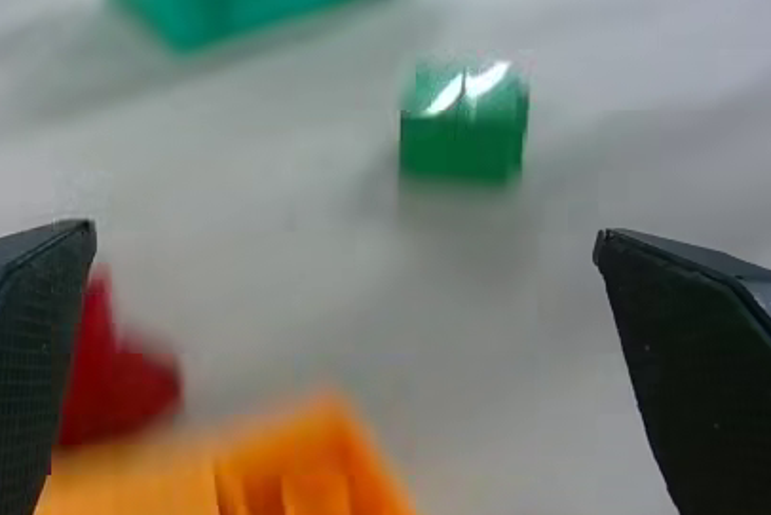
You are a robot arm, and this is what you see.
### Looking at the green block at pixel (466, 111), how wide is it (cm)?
Best guess: 4.1 centimetres.

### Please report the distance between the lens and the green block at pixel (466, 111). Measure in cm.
The green block at pixel (466, 111) sits about 25.0 centimetres away.

